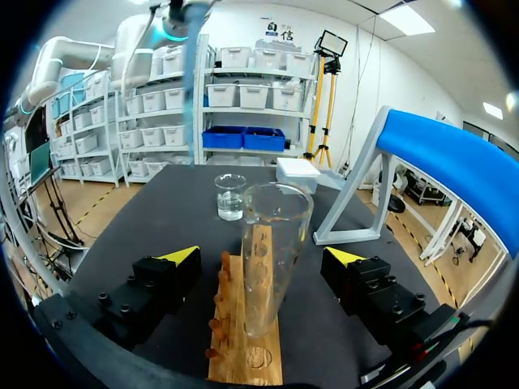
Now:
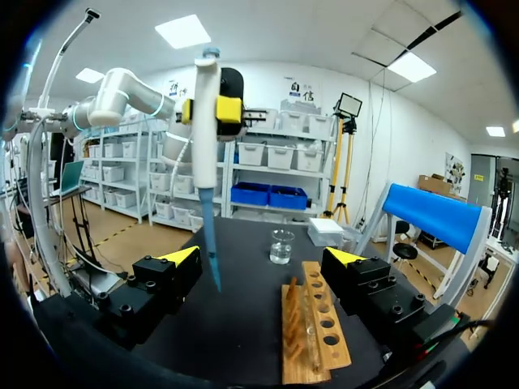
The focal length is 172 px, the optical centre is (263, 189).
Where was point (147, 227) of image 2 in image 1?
[124, 189]
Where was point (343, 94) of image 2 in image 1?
[325, 31]
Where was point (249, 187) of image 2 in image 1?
[222, 130]
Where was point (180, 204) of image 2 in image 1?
[153, 158]
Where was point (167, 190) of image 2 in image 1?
[139, 146]
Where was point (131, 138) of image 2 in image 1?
[99, 102]
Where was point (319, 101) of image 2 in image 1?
[300, 41]
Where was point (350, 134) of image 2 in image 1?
[333, 74]
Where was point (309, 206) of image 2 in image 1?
[287, 147]
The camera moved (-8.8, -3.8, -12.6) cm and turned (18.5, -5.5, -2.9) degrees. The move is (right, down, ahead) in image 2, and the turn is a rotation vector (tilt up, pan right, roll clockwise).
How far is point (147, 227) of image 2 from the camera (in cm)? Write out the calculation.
In image 1: (124, 189)
Lens distortion: too large to triangulate
Estimated depth ≈ 201.6 cm
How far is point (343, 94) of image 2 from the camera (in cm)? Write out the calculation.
In image 1: (325, 31)
Lens distortion: too large to triangulate
Estimated depth ≈ 138.6 cm
